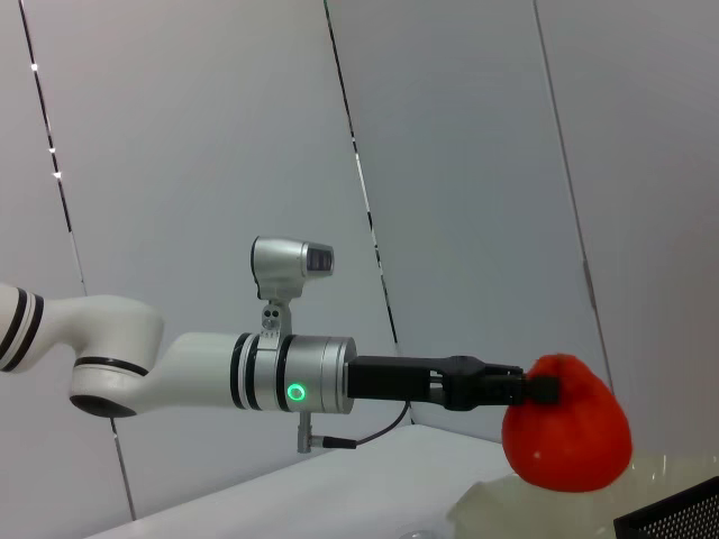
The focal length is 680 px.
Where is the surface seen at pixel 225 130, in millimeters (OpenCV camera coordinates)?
(-198, -197, 956)

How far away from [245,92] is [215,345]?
0.557 meters

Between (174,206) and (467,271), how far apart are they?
40.1cm

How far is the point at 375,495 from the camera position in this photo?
758 mm

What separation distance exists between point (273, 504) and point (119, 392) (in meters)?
0.341

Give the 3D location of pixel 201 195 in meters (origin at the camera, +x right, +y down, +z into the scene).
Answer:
(-0.226, -0.103, 0.935)

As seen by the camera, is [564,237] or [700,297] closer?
[700,297]

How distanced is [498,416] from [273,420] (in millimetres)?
314

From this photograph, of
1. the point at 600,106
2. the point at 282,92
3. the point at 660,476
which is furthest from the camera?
the point at 282,92

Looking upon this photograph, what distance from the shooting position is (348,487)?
2.634 feet

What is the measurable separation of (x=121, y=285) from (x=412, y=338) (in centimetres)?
40.8

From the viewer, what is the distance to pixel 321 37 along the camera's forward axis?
103.0 cm

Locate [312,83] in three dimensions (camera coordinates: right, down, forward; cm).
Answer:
(-8.0, -28.0, 101.8)

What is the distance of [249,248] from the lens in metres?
0.959

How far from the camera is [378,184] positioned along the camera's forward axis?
1.004 meters

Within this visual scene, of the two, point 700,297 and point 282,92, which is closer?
point 700,297

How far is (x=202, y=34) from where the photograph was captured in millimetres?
952

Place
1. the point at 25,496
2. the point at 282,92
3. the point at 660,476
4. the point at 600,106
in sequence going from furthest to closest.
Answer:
1. the point at 282,92
2. the point at 25,496
3. the point at 600,106
4. the point at 660,476

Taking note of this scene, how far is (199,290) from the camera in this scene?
92.6 centimetres

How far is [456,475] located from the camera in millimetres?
768

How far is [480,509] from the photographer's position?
53.6 centimetres

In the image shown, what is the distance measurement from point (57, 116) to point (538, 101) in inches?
23.21

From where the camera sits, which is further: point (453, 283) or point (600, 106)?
point (453, 283)
